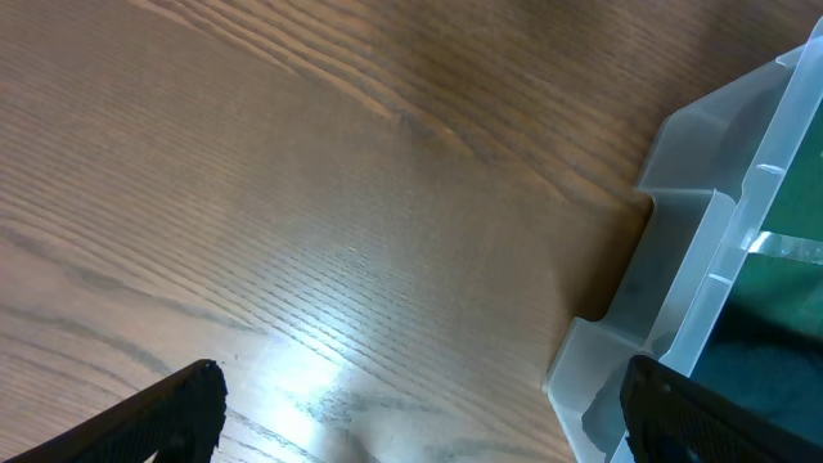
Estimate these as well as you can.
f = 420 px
Please give the horizontal and the vertical move that line up the jaws with the container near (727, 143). (Unit: cm)
=> Just 18.3 cm right and 1.3 cm up.
how far in front of the tool tip is the container, along the approach
(Unit: cm)
=> Approximately 16.8 cm.
